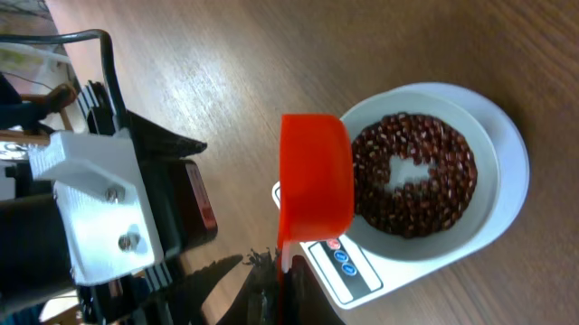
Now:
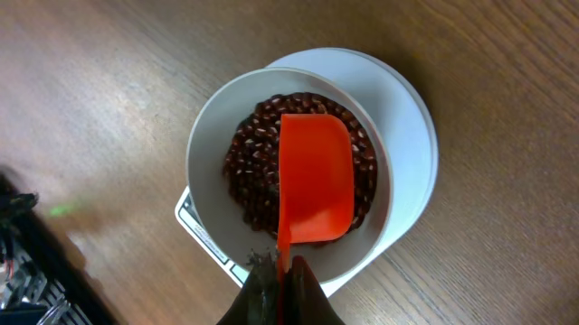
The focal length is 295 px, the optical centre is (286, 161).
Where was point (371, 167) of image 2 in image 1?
[470, 184]
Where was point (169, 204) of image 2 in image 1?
[265, 183]
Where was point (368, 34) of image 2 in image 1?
[483, 81]
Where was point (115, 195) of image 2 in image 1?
[218, 165]
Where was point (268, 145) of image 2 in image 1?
[383, 150]
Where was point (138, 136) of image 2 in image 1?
[254, 122]
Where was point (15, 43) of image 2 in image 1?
[173, 31]
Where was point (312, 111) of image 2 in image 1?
[430, 130]
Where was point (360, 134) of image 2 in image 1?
[468, 156]
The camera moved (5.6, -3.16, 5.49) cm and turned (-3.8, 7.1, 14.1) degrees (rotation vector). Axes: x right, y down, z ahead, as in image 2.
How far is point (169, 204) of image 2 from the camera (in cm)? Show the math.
Same point in image 1: (265, 183)
Lens distortion: small
Corrected for the turn = (265, 183) rotated by (3.8, -7.1, -14.1) degrees = (232, 173)
Shift in x = 232 − 169 = 63 px
Pixels from centre = 232 − 286 = -54 px
Depth = (focal length × move right − pixels from centre × move ahead) / shift = (295 × 5.6 − (-54) × 5.49) / 63 = (1652 − (-296.46)) / 63 = 1948.46 / 63 = 30.9 cm
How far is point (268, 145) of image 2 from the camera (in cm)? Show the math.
Same point in image 1: (383, 150)
Lens distortion: small
Corrected for the turn = (383, 150) rotated by (3.8, -7.1, -14.1) degrees = (337, 113)
Shift in x = 337 − 268 = 69 px
Pixels from centre = 337 − 286 = 51 px
Depth = (focal length × move right − pixels from centre × move ahead) / shift = (295 × 5.6 − 51 × 5.49) / 69 = (1652 − 279.99) / 69 = 1372.01 / 69 = 19.9 cm
